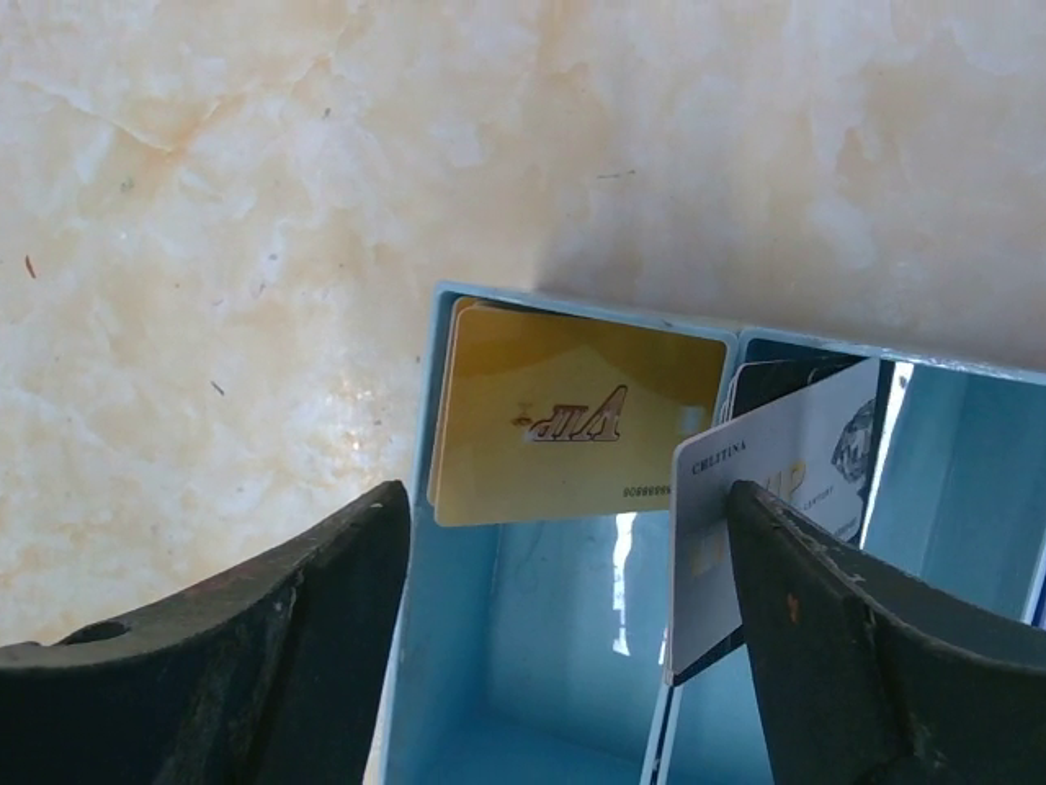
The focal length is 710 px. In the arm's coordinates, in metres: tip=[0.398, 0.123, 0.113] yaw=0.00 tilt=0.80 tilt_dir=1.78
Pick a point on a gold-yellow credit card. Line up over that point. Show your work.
Gold-yellow credit card: at (579, 393)
Spot straight below the gripper: (604, 459)
Error right in the picture ≈ -0.005 m
Error up in the picture ≈ 0.019 m
Picture right, in the arm's axes = (cos(yaw), sin(yaw)) = (cos(0.00), sin(0.00)) = (1.000, 0.000)
Picture up, in the arm's axes = (-sin(yaw), cos(yaw)) = (0.000, 1.000)
Move = error right × picture right + error up × picture up = -0.005 × (1.000, 0.000) + 0.019 × (0.000, 1.000) = (-0.005, 0.019) m
Goal = tip + move = (0.398, 0.123) + (-0.005, 0.019) = (0.393, 0.142) m
Distance to move = √((-0.005)² + 0.019²) = 0.01965 m
Lined up already (within 0.02 m)? 0.01965 < 0.02, so yes
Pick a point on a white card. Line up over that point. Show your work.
White card: at (782, 448)
Spot straight below the gripper: (604, 459)
Error right in the picture ≈ 0.045 m
Error up in the picture ≈ 0.009 m
Picture right, in the arm's axes = (cos(yaw), sin(yaw)) = (cos(0.00), sin(0.00)) = (1.000, 0.000)
Picture up, in the arm's axes = (-sin(yaw), cos(yaw)) = (0.000, 1.000)
Move = error right × picture right + error up × picture up = 0.045 × (1.000, 0.000) + 0.009 × (0.000, 1.000) = (0.045, 0.009) m
Goal = tip + move = (0.398, 0.123) + (0.045, 0.009) = (0.443, 0.132) m
Distance to move = √(0.045² + 0.009²) = 0.046 m
Lined up already (within 0.02 m)? 0.046 ≥ 0.02, so no
